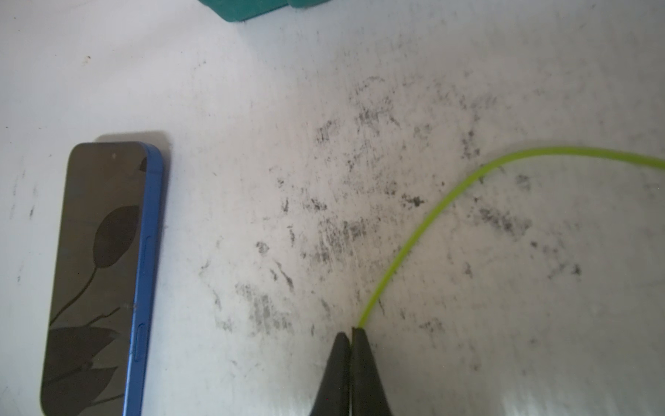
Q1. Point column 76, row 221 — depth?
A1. Around 15.4cm.

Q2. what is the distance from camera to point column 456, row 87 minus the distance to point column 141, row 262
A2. Around -4.0cm.

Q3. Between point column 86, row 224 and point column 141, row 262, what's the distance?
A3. Around 4.8cm.

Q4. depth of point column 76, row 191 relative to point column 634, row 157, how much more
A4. Around 8.2cm.

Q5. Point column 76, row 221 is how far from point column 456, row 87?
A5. Around 21.4cm.

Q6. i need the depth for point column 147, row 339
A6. Around 13.7cm.

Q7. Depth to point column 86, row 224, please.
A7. Around 15.1cm.

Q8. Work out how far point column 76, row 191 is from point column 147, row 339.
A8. Around 9.4cm.

